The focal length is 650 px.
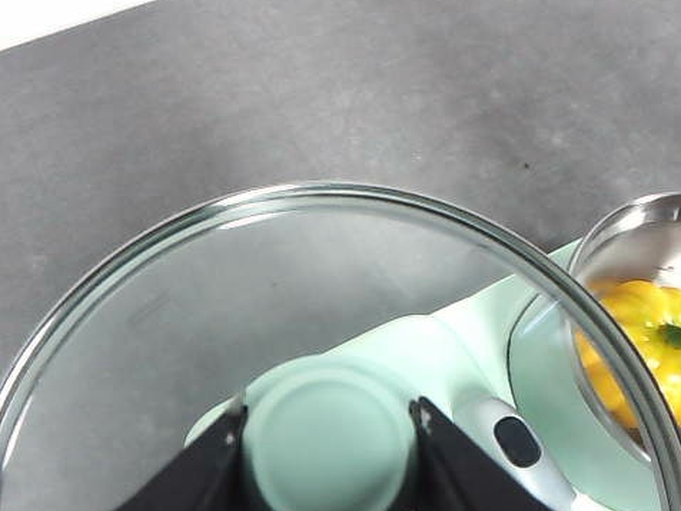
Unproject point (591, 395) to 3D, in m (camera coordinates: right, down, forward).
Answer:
(0.104, 0.058, 0.272)

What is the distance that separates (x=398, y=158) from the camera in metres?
0.518

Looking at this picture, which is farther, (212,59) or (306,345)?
(212,59)

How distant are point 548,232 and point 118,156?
0.336 meters

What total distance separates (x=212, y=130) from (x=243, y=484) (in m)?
0.449

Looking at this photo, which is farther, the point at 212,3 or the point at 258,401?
the point at 212,3

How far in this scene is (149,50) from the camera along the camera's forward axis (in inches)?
21.81

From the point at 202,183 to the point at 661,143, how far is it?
0.372 m

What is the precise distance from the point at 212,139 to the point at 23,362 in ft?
1.278

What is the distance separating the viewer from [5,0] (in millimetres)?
502

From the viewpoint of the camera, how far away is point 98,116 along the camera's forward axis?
1.707 ft

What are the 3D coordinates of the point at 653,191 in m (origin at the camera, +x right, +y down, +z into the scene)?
(0.245, -0.051, 0.518)

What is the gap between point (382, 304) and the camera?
0.460 metres

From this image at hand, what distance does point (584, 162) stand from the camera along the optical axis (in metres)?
0.526

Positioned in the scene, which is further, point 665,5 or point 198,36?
point 665,5

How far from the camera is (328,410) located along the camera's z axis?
0.351 feet

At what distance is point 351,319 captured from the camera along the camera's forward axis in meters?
0.454
